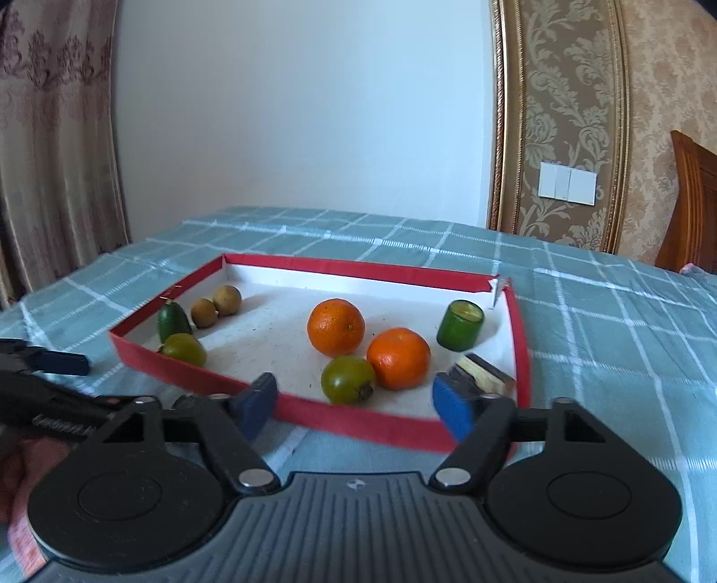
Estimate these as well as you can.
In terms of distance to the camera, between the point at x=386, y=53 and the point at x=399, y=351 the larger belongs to the point at x=386, y=53.
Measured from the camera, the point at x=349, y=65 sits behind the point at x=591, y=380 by 513 mm.
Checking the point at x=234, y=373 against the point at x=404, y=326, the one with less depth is the point at x=234, y=373.
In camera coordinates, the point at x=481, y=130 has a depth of 760 mm.
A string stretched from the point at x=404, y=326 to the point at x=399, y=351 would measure 81 mm.
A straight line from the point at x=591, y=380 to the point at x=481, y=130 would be 755 mm long.
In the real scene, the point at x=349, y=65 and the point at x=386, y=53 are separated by 104 mm, point to point.
